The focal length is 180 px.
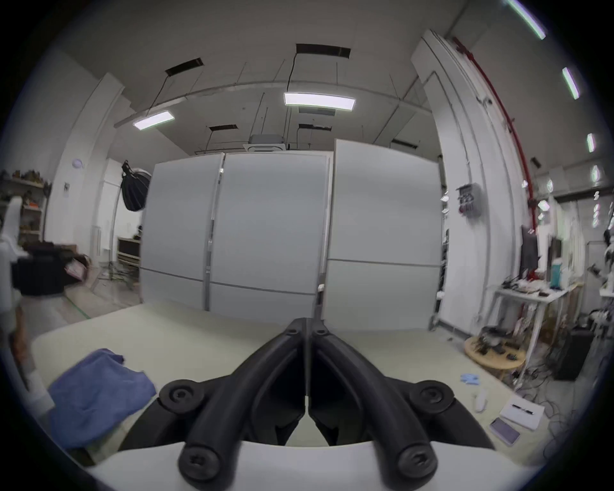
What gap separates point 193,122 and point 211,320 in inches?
303.35

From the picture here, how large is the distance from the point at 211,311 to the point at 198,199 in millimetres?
1028

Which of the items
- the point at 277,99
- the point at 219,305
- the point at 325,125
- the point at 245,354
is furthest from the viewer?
the point at 325,125

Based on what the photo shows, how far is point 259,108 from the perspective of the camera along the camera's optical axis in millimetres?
4911

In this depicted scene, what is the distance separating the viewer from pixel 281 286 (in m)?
1.523

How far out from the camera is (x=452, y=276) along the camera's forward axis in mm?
1717

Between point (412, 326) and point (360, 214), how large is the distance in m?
1.279

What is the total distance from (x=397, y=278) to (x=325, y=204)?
0.981 m

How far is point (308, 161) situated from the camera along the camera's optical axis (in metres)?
1.555

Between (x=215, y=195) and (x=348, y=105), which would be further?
(x=348, y=105)

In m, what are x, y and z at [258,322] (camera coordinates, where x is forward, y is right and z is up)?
(1.127, -0.322, -0.513)

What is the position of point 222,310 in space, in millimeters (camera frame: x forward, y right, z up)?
(1459, -762, -581)

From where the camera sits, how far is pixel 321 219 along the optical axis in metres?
1.544

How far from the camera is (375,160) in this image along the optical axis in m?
1.586

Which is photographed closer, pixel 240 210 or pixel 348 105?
pixel 240 210

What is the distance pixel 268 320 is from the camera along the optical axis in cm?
150.7

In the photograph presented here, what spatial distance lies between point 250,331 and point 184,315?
0.475 m

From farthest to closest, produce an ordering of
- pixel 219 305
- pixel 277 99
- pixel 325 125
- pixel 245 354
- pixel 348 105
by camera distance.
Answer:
pixel 325 125 > pixel 277 99 > pixel 348 105 > pixel 219 305 > pixel 245 354

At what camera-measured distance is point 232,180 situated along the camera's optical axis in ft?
4.923

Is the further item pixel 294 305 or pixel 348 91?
pixel 348 91

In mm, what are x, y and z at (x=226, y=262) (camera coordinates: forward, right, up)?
(1481, -695, -144)

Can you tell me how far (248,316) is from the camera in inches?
58.55

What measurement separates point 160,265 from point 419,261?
252.5cm
